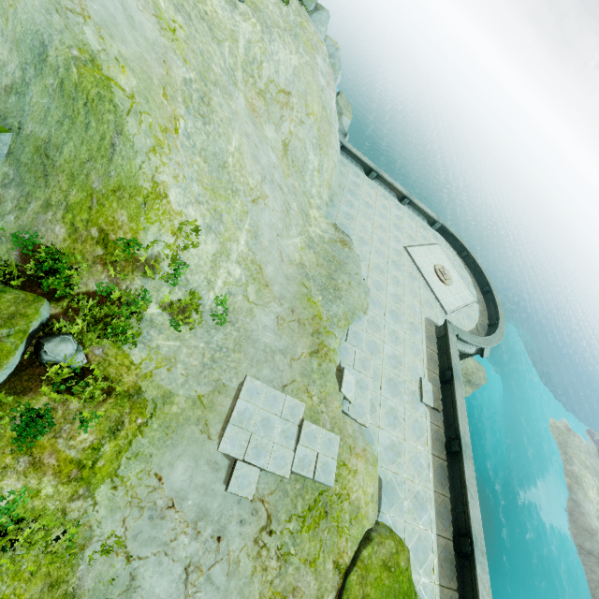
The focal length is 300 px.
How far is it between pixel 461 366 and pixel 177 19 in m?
34.3

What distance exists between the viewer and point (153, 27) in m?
8.22

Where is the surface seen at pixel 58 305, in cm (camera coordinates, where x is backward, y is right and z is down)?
(-760, -612, 15)

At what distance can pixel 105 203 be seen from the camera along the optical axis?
7902 mm

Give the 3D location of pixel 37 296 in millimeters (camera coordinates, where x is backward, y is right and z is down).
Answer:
(-7078, -6182, -77)

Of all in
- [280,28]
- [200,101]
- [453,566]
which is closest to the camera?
[200,101]

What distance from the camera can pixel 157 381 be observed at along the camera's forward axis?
838 cm

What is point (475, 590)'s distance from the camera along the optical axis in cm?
1064

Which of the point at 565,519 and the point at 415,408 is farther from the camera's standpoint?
the point at 565,519

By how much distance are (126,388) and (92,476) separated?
6.40 ft

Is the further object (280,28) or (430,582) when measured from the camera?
(280,28)

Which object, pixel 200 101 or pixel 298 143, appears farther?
pixel 298 143

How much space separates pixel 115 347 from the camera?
25.9 feet

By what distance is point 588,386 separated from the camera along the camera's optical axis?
256 ft

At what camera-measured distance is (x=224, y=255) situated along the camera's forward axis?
35.9ft

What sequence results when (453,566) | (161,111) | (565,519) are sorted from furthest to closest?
(565,519), (453,566), (161,111)

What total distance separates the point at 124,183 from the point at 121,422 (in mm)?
6093

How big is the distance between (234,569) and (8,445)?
5840mm

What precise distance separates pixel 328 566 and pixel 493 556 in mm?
35322

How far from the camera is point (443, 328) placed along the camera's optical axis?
1864cm

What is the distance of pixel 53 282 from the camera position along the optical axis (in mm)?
7102

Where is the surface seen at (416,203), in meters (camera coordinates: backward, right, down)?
(-25.44, 9.90, -8.15)

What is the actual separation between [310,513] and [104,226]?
10.2 meters
